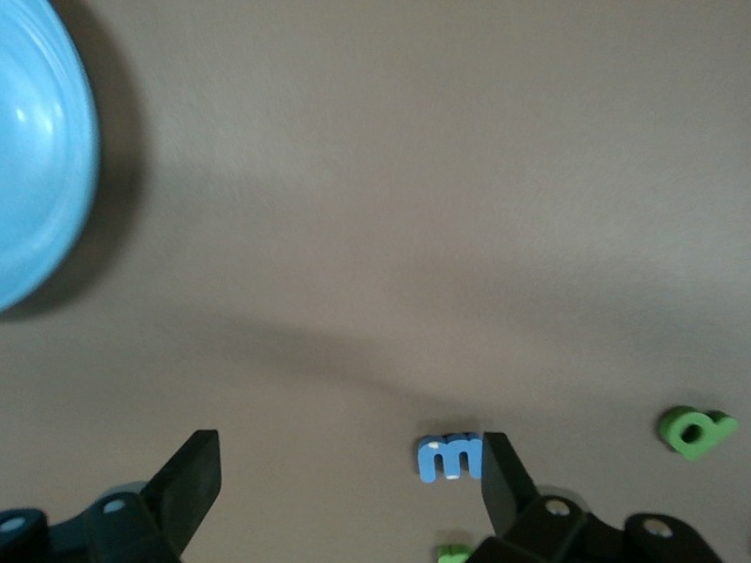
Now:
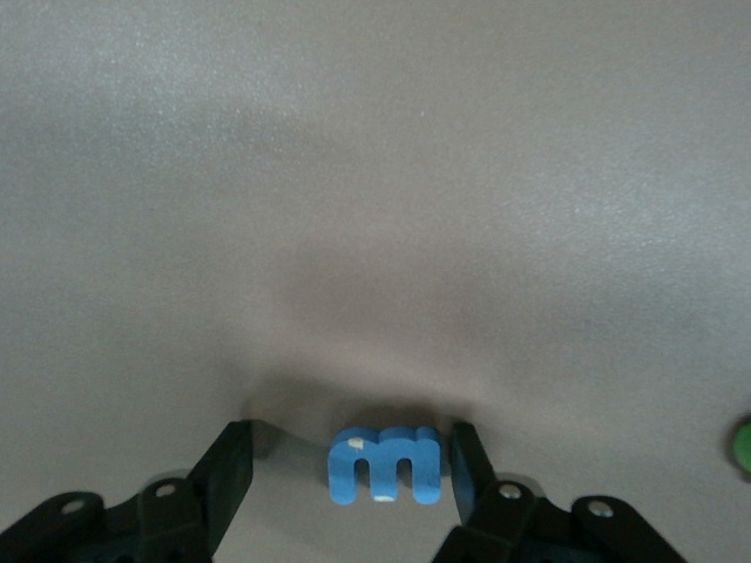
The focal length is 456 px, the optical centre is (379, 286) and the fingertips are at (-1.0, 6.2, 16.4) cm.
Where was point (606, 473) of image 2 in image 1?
[585, 453]
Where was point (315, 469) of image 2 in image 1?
[409, 461]
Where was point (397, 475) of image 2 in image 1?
[459, 462]
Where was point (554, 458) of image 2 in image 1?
[551, 445]
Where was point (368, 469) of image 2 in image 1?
[442, 460]
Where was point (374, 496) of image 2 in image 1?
[447, 476]
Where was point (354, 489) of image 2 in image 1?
[435, 473]
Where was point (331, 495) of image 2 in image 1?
[421, 477]
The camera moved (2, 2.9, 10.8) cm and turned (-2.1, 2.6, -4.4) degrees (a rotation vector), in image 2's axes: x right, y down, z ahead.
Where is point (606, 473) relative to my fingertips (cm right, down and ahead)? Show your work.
Match in image 1: (585, 453)
Lens distortion: small
Corrected for the turn = (585, 453) rotated by (2.1, -2.6, 4.4) degrees = (546, 445)
Shift in x = 546 - 606 = -60 px
Pixels from centre = 546 - 379 = 167 px
Depth = (focal length * move right - pixels from centre * move ahead) / shift = (456 * 2 - 167 * 10.8) / (-60) = (912 - 1803.6) / (-60) = -891.6 / (-60) = 14.9 cm
Right of the camera = (x - centre x) * depth / focal length = (606 - 379) * 14.9 / 456 = 7.4 cm
Down from the camera = (y - centre y) * depth / focal length = (473 - 286) * 14.9 / 456 = 6.1 cm
Offset = (right, down, depth) - fingertips = (7.4, 6.1, 14.9) - (-1.0, 6.2, 16.4) = (8.4, -0.1, -1.5) cm
Would the fingertips close on that exact spot? no
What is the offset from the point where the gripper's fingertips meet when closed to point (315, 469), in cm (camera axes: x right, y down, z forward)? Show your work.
Match in image 1: (409, 461)
Lens distortion: small
Corrected for the turn = (409, 461) rotated by (2.1, -2.6, 4.4) degrees = (375, 443)
Shift in x = 375 - 315 = 60 px
Pixels from centre = 375 - 379 = -4 px
Depth = (focal length * move right - pixels from centre * move ahead) / shift = (456 * 2 - (-4) * 10.8) / 60 = (912 - (-43.2)) / 60 = 955.2 / 60 = 15.9 cm
Right of the camera = (x - centre x) * depth / focal length = (315 - 379) * 15.9 / 456 = -2.2 cm
Down from the camera = (y - centre y) * depth / focal length = (469 - 286) * 15.9 / 456 = 6.4 cm
Offset = (right, down, depth) - fingertips = (-2.2, 6.4, 15.9) - (-1.0, 6.2, 16.4) = (-1.2, 0.2, -0.5) cm
Would the fingertips close on that exact spot? yes
